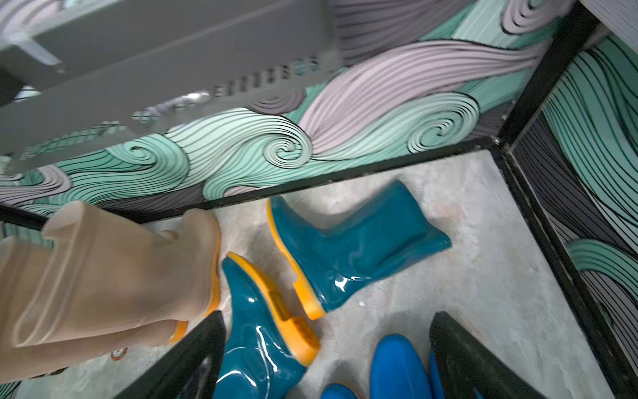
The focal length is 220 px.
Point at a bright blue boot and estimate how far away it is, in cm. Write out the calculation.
Position in the image: (397, 374)
Opposite edges: (371, 366), (423, 366)
Apparent size = 423 - 371 = 52 px
Real size: about 7.5 cm
Distance = focal length * real size / apparent size = 220 * 7.5 / 52 = 31.7 cm
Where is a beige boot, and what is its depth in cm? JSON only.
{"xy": [125, 277], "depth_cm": 30.3}
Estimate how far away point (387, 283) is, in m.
0.421
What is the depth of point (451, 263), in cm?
41.1
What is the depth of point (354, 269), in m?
0.375
